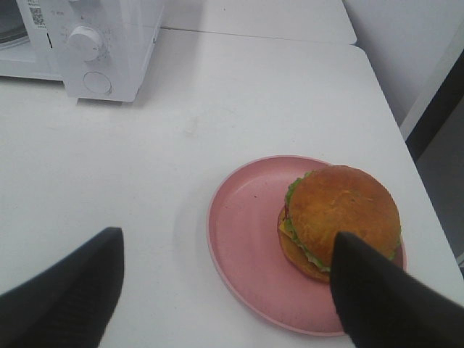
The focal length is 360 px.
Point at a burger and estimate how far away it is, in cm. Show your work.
Position in the image: (341, 217)
Edges: (280, 241), (393, 200)
Apparent span = sqrt((393 - 280)^2 + (241 - 200)^2) = 120 px
Actual span: about 11.2 cm
Distance = focal length * actual span / apparent span = 360 * 11.2 / 120 = 33.6 cm
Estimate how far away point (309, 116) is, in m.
0.55
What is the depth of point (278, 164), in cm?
44.6
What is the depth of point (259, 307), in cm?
33.8
